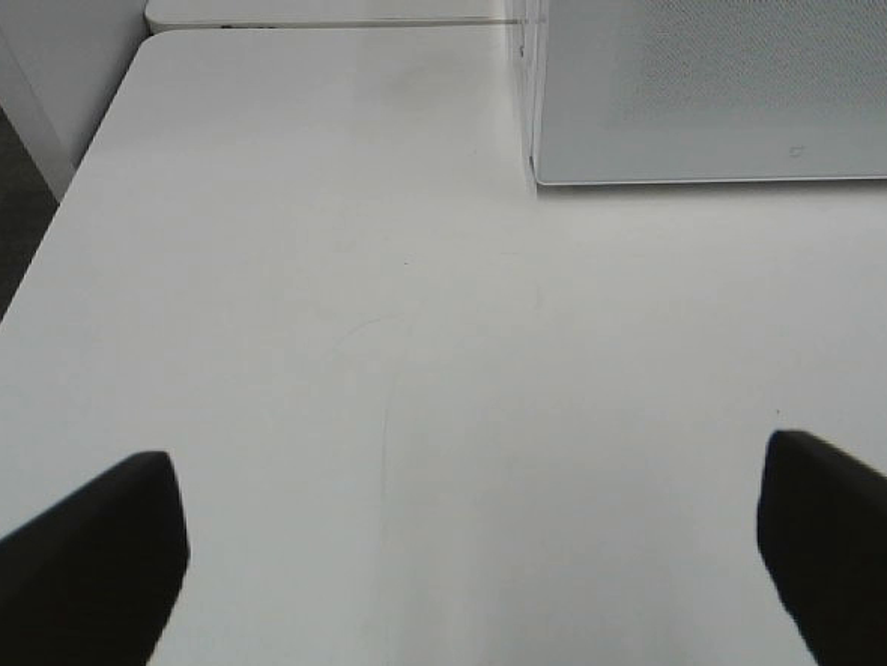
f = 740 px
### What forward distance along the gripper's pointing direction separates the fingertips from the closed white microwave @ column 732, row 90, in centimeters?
about 39.6 cm

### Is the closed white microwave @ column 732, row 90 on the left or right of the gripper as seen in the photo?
right

